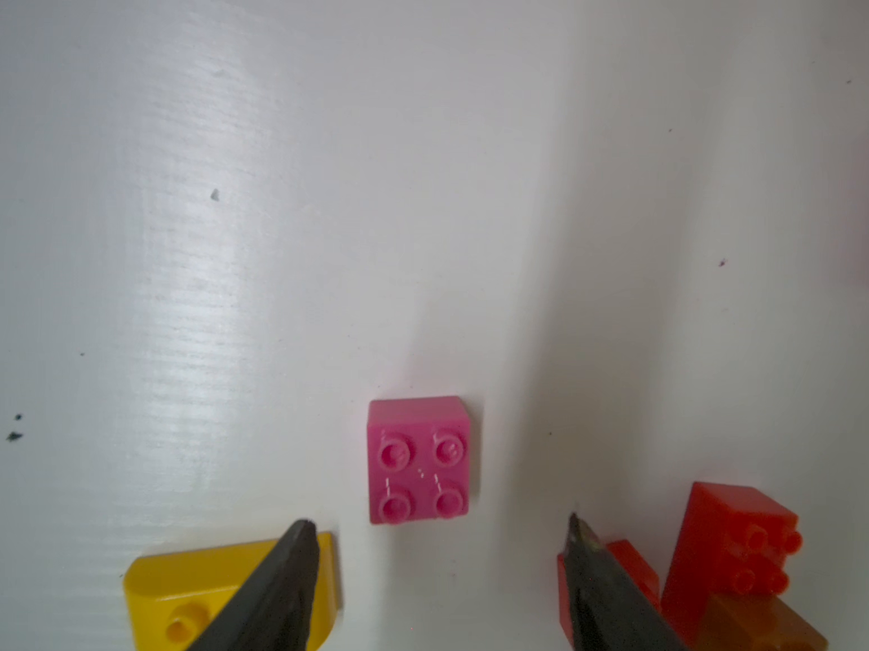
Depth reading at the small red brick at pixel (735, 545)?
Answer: Approximately 5.5 inches
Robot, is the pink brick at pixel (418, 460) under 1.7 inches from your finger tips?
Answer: Yep
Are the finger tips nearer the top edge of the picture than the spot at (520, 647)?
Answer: Yep
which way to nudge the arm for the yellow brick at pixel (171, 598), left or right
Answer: Left
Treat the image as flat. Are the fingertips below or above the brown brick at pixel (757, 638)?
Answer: Above
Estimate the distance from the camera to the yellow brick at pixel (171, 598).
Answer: Approximately 4.3 inches
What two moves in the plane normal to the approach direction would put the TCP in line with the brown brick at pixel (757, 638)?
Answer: Right: 4.2 inches / down: 2.2 inches
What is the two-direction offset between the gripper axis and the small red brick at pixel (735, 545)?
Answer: Right: 4.3 inches / down: 1.6 inches
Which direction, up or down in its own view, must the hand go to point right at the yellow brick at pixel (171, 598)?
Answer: Down
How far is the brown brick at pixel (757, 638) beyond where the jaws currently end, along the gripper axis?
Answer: Approximately 0.4 inches
